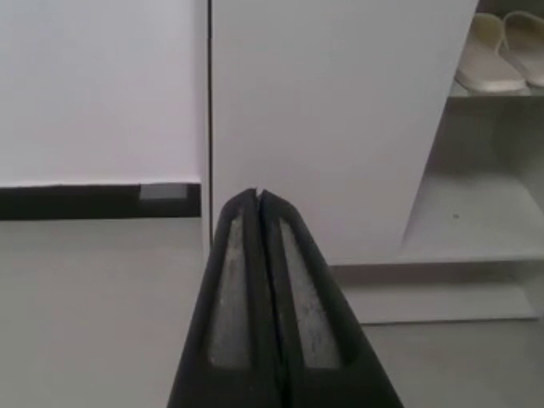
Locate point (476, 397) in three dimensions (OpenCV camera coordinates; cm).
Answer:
(32.7, 31.4, 86.6)

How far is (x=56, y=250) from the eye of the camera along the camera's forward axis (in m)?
0.998

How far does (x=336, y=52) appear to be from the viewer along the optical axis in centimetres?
59.7

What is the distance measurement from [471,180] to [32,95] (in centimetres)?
81.0

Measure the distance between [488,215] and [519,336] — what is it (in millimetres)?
226

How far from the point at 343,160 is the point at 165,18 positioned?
0.402m

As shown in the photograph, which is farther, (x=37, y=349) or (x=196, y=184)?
(x=196, y=184)

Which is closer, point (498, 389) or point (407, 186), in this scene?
point (407, 186)

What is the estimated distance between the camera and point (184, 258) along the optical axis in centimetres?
101.6

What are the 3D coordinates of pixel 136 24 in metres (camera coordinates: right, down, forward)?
(-0.225, -0.296, 0.861)

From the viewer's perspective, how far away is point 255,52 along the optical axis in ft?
1.894

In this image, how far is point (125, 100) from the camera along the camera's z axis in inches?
36.91

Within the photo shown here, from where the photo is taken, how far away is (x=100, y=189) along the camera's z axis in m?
1.033

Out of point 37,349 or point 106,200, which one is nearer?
point 37,349

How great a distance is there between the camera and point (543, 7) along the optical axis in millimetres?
927

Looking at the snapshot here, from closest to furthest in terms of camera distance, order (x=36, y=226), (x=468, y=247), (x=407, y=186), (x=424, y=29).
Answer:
1. (x=424, y=29)
2. (x=407, y=186)
3. (x=468, y=247)
4. (x=36, y=226)

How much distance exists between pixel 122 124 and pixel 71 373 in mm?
456

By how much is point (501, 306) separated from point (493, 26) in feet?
1.586

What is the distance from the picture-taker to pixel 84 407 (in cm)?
76.2

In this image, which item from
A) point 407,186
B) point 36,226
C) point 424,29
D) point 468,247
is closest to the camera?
point 424,29

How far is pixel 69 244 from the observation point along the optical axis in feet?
3.332

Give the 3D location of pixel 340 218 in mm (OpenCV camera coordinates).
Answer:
(94, 21, 755)

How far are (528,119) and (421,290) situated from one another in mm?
356
